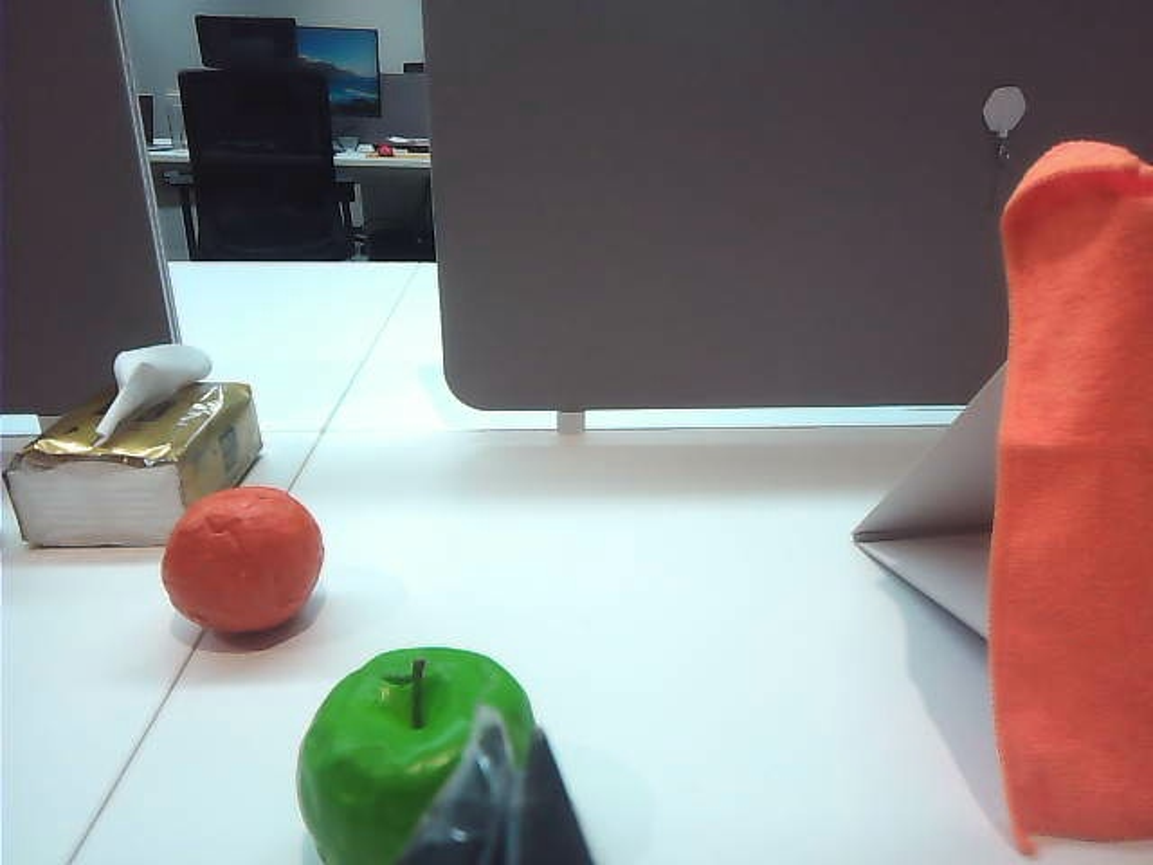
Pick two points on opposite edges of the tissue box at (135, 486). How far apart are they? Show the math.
True size ≈ 7.9 cm
Edges: (128, 420), (142, 545)
Size in the image = √((142 − 128)² + (545 − 420)²) = 126 px
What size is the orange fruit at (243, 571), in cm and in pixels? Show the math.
True size ≈ 6.9 cm
Edges: (243, 487), (243, 631)
Size in the image = 631 − 487 = 144 px
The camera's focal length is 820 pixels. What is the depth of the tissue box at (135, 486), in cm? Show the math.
Distance = focal length × true size ÷ size in the image = 820 × 7.9 ÷ 126 = 51.4 cm
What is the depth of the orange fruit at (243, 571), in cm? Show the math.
Distance = focal length × true size ÷ size in the image = 820 × 6.9 ÷ 144 = 39.3 cm
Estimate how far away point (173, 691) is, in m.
0.38
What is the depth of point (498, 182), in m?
0.59
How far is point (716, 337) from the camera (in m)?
0.65
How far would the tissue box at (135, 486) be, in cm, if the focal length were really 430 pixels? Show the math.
Distance = focal length × true size ÷ size in the image = 430 × 7.9 ÷ 126 = 27.0 cm
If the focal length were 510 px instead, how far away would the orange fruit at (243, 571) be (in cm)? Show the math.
Distance = focal length × true size ÷ size in the image = 510 × 6.9 ÷ 144 = 24.4 cm
